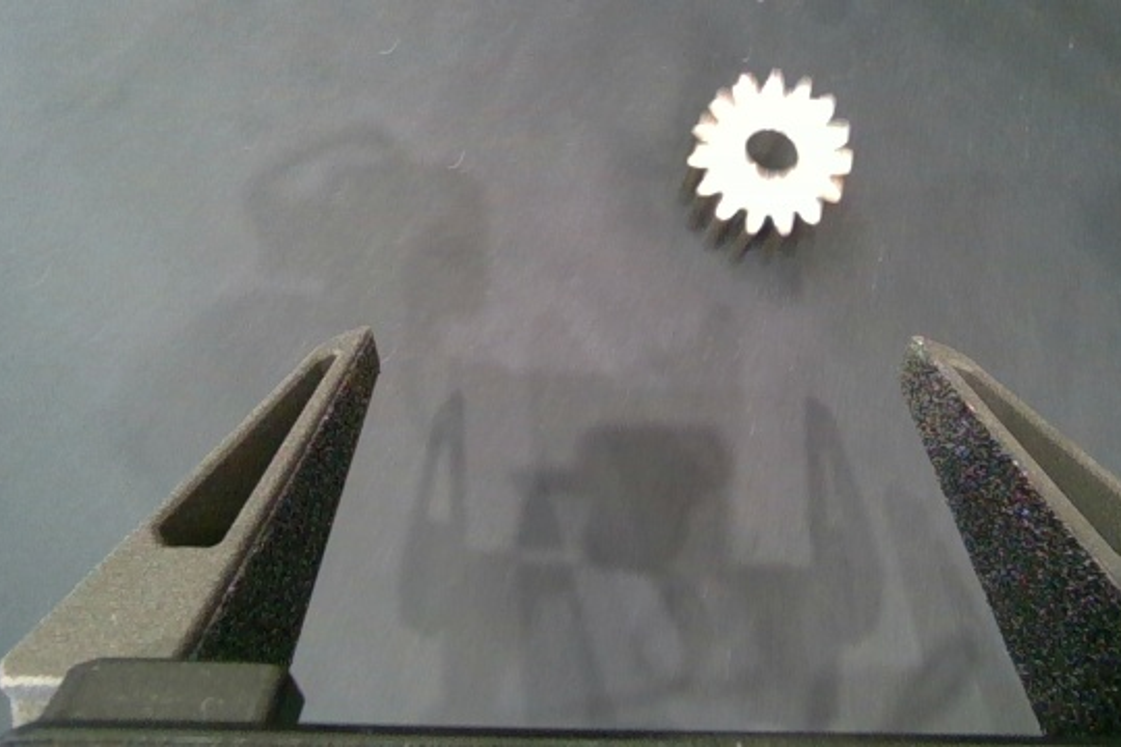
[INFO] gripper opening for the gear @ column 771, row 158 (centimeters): 4
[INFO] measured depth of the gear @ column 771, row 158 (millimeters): 184
